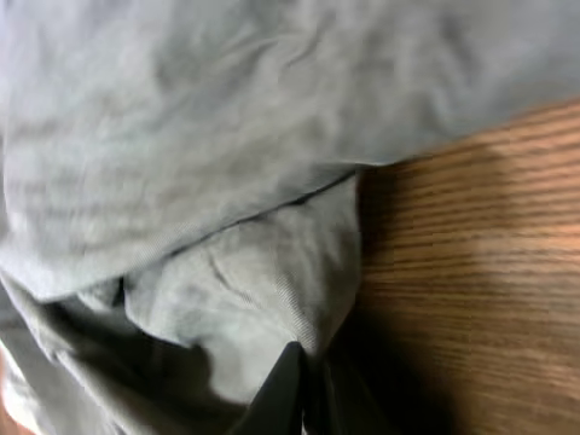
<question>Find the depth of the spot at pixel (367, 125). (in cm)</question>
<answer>Approximately 10.7 cm.</answer>
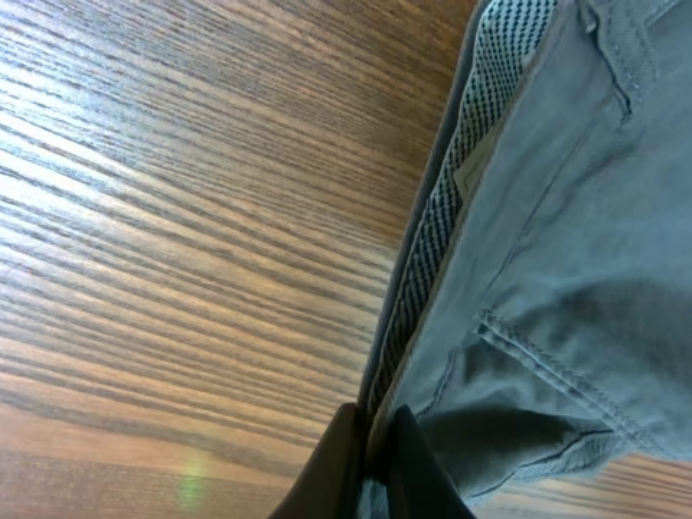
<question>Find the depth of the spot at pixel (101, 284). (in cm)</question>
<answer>Approximately 14.6 cm.</answer>
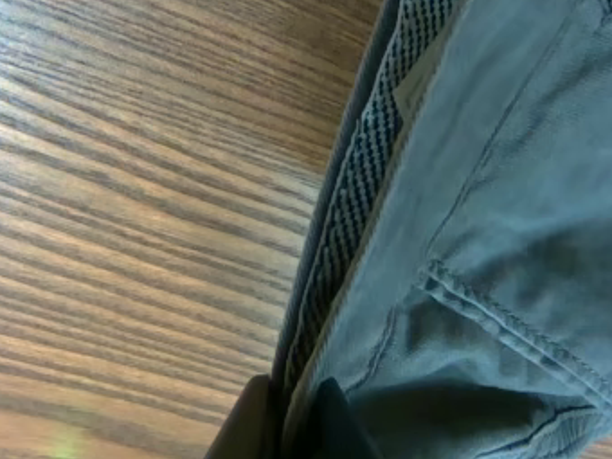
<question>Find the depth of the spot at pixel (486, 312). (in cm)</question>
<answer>Approximately 17.9 cm.</answer>
